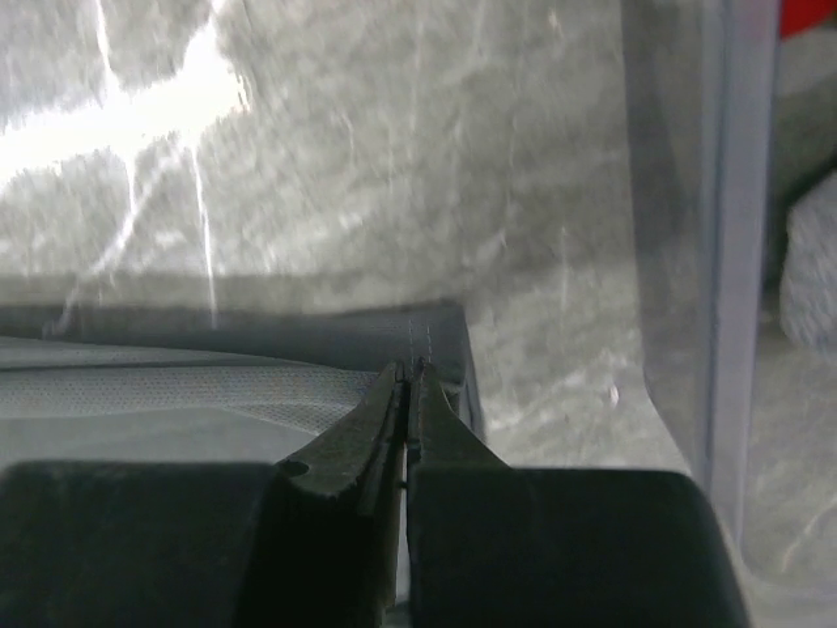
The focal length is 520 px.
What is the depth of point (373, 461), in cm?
8.1
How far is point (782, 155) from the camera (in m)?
0.170
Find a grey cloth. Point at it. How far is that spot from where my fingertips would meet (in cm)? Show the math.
Where the fingertips would meet: at (410, 375), depth: about 14.9 cm
Grey cloth: at (808, 281), depth: about 16.4 cm
Ahead = object depth - fingertip depth = 16.4 - 14.9 = 1.5 cm
Right of the fingertips: about 12.8 cm
Down from the fingertips: about -2.8 cm
Total distance = sqrt(ahead^2 + right^2 + down^2) = sqrt(1.5^2 + 12.8^2 + (-2.8)^2) = 13.2 cm
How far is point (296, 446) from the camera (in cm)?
20.5
